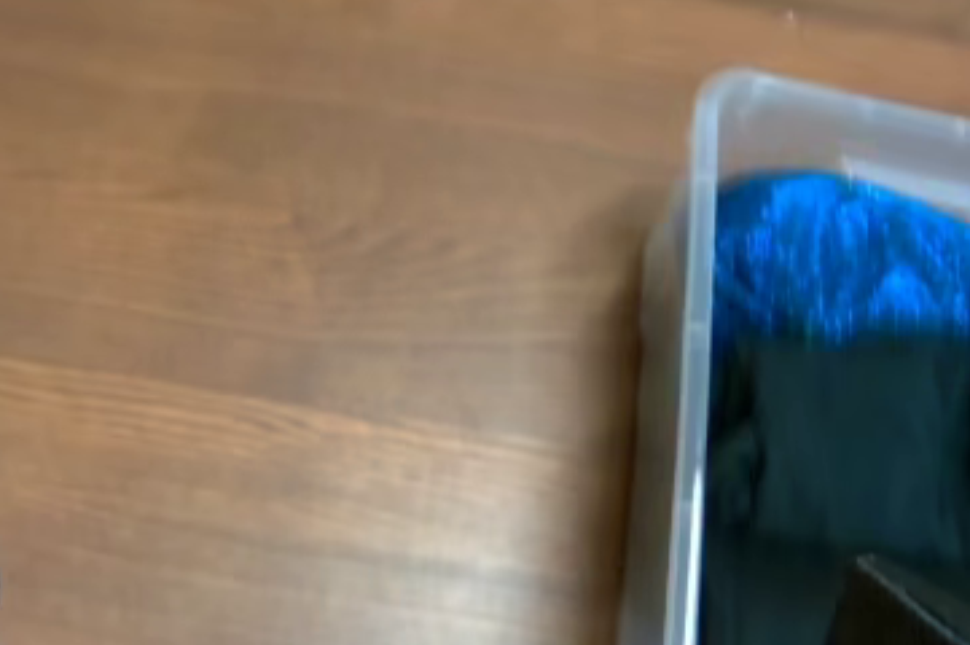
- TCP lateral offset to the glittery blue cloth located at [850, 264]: 8.3 in right
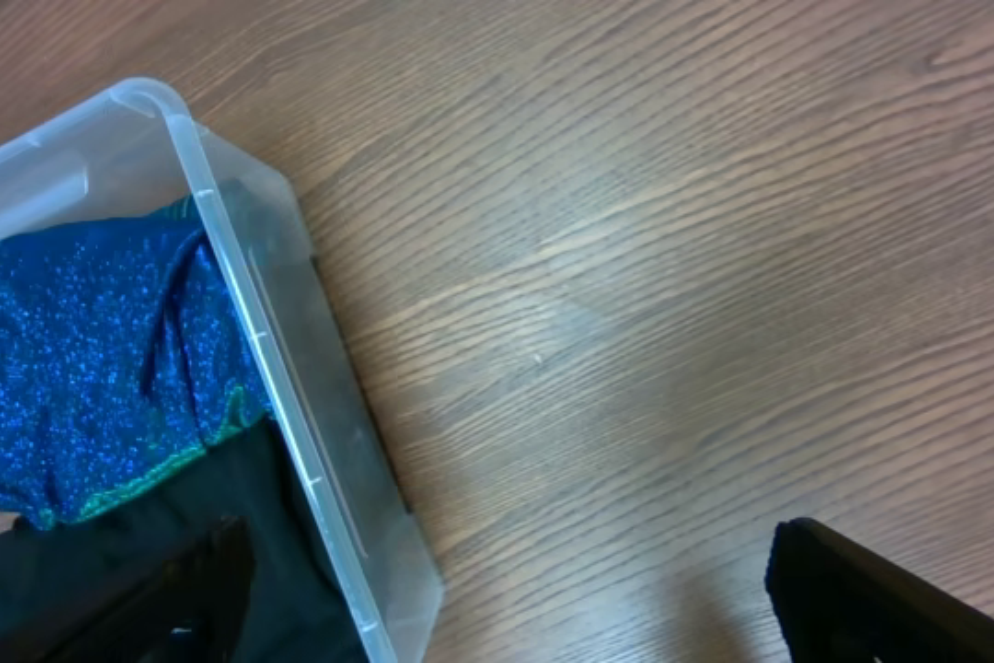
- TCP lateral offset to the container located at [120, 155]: 9.5 in left
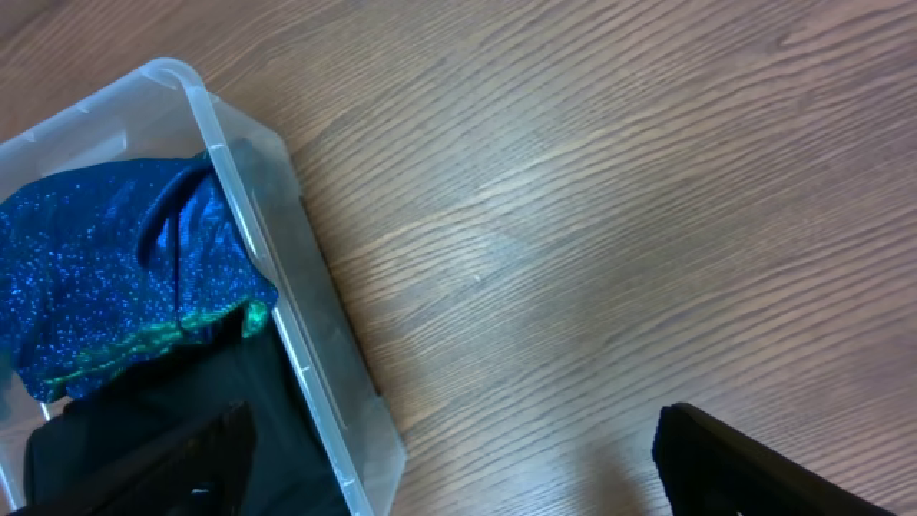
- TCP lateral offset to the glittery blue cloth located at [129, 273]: 9.4 in left
